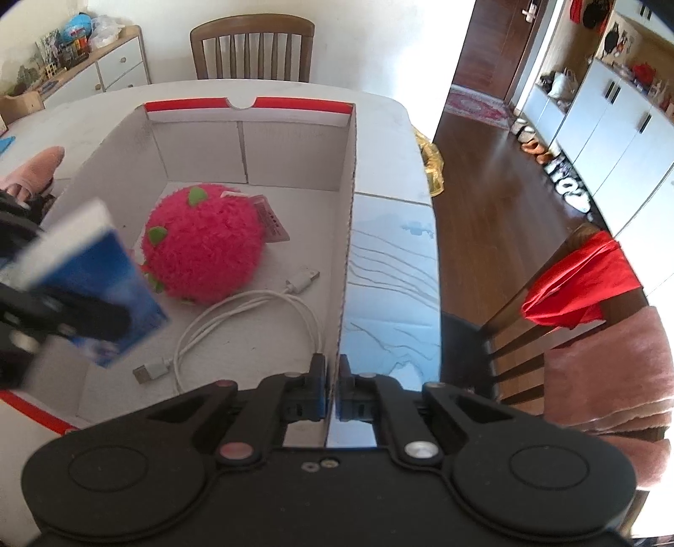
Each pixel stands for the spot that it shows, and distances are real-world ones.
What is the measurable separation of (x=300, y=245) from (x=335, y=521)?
9.33 inches

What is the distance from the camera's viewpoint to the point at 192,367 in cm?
20.2

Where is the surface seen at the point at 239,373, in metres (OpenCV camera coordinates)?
(-0.070, 0.057, 0.204)

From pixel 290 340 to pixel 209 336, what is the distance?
60mm

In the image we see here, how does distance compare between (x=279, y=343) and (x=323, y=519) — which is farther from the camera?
(x=279, y=343)

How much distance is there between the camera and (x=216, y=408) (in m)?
0.071

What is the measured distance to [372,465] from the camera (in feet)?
0.179

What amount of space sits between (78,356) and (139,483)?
226mm

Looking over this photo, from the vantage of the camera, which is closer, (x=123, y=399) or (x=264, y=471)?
(x=264, y=471)

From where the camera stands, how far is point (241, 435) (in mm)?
63

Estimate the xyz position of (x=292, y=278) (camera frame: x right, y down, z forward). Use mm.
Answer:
(-37, -10, 239)

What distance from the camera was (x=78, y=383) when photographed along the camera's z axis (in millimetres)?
180

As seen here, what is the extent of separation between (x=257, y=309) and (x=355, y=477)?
0.189 meters

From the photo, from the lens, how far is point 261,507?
0.140ft

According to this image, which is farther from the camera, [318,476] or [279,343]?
[279,343]

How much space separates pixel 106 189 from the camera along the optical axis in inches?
7.97

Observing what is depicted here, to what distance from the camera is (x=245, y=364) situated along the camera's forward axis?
20.8cm

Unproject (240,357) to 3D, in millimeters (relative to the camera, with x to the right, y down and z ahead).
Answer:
(-71, 47, 210)

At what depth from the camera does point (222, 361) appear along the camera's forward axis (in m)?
0.206

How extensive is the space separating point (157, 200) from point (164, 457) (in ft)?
1.023
